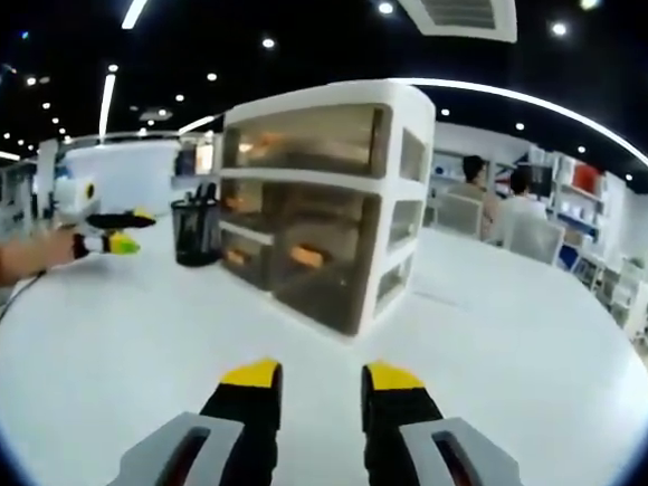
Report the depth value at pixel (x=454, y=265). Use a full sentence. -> Pixel (x=454, y=265) has a depth from the camera of 473 mm.
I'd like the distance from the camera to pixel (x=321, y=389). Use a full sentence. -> Along the camera's viewing axis, pixel (x=321, y=389) is 154 mm out.
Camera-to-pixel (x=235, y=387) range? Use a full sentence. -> The range from the camera to pixel (x=235, y=387) is 76 mm.
